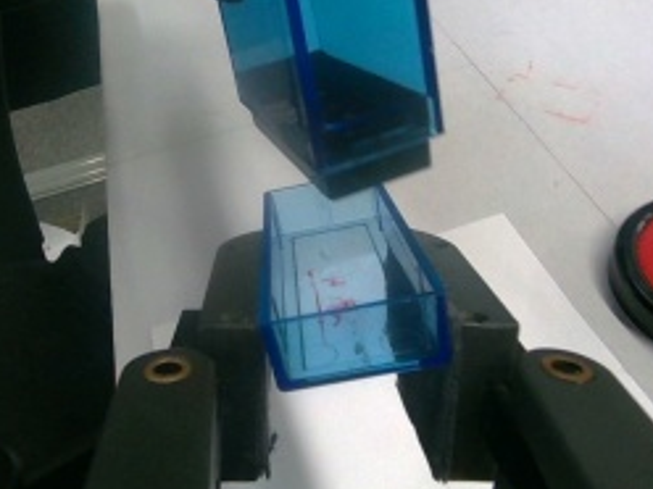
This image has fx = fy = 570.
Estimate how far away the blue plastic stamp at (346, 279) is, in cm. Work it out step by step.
Actual size: about 2.4 cm
Endpoints: (262, 293), (429, 267)
Apparent size = sqrt((429 - 262)^2 + (293 - 267)^2) = 169 px
Distance = focal length * actual size / apparent size = 570 * 2.4 / 169 = 8.1 cm
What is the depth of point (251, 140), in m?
0.286
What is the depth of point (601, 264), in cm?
21.0
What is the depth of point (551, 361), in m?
0.073
